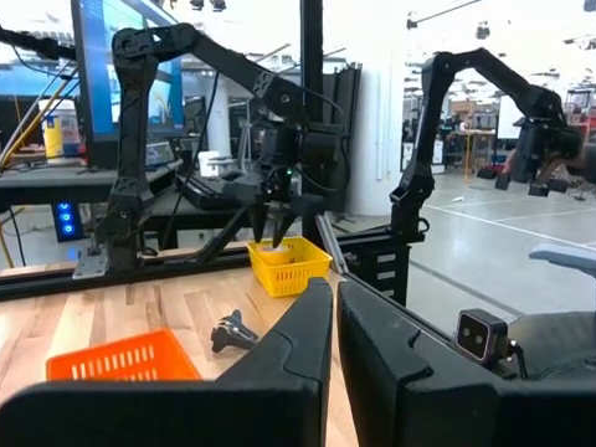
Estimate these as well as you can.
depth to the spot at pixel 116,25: 865 millimeters
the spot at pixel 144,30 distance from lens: 608 millimeters
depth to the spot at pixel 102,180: 871 millimeters
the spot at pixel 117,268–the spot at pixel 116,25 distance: 546 millimeters
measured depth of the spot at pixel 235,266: 754 millimeters
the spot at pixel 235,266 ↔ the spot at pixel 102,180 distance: 373 millimeters
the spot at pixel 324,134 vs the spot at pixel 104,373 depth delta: 308 millimeters
